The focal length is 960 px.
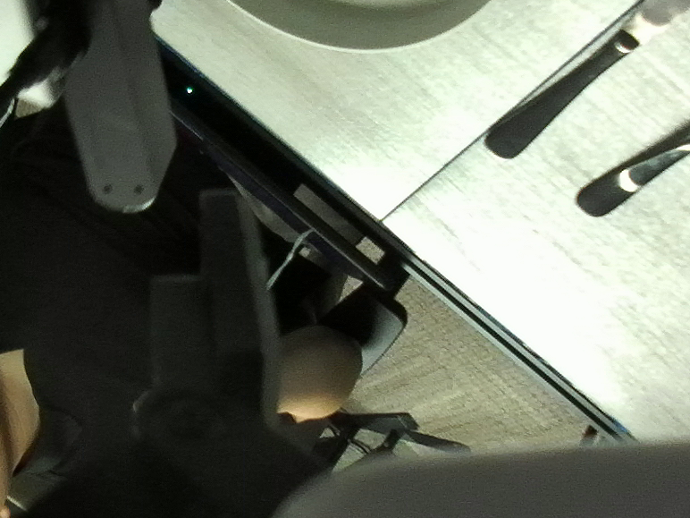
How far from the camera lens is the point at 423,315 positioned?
226.1 cm

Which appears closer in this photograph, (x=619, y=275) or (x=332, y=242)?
(x=619, y=275)

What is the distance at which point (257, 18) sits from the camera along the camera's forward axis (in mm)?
582

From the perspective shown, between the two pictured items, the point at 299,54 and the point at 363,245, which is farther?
the point at 363,245

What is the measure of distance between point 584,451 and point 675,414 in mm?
632

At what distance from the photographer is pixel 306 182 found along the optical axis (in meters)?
0.706

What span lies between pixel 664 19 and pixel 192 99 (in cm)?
33.1

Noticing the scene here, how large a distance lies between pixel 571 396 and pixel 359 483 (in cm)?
66.6

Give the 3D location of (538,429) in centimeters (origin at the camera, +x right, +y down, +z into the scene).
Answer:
(42.0, 38.4, 234.1)

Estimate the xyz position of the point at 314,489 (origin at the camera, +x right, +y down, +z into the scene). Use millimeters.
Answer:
(-3, 20, 87)

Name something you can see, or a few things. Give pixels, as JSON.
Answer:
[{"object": "person", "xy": [2, 340]}]

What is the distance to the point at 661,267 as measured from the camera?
0.604 meters

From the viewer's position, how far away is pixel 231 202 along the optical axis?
14.1 cm

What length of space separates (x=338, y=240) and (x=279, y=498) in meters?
0.610

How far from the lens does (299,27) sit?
0.578 m

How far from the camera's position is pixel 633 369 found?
0.677 metres

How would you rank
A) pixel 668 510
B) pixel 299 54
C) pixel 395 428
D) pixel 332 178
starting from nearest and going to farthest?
pixel 668 510
pixel 299 54
pixel 332 178
pixel 395 428

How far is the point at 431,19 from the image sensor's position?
0.539m
